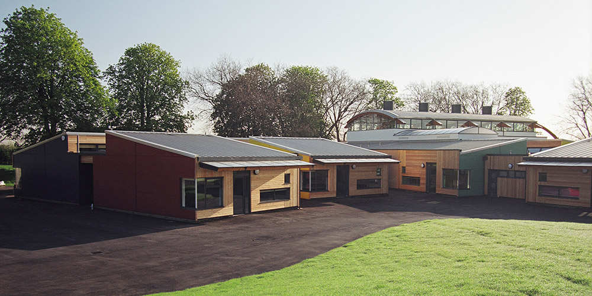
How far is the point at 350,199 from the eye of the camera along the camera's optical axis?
25.9 meters

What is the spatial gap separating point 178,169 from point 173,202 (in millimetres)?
1536

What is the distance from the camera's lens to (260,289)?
8359 mm

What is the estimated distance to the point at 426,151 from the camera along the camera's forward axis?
97.0 feet

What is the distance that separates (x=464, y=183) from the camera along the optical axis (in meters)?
27.4

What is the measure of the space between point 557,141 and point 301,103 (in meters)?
27.6

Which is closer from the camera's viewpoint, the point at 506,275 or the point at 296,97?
the point at 506,275

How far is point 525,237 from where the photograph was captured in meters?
10.3

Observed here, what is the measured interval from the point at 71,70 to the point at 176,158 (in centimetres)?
2031

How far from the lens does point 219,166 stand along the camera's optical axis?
17.9 meters

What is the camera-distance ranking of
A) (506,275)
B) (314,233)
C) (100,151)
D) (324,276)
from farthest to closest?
(100,151) > (314,233) > (324,276) > (506,275)

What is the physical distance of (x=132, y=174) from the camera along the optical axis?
20641mm

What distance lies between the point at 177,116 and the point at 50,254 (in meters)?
29.4

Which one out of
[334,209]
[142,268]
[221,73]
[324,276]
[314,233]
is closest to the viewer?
[324,276]

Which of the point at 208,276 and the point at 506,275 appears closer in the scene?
the point at 506,275

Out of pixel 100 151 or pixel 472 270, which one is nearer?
pixel 472 270

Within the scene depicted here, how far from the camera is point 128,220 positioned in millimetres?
18672

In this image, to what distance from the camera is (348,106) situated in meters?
56.9

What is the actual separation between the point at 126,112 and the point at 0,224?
72.5 ft

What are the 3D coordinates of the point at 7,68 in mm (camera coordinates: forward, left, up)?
(31047, 21516, 5904)

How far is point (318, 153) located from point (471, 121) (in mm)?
26823

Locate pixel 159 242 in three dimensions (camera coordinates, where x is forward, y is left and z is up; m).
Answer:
(14.24, 4.68, -3.24)

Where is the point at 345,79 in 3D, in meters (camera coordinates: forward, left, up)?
(56.34, -6.70, 9.27)
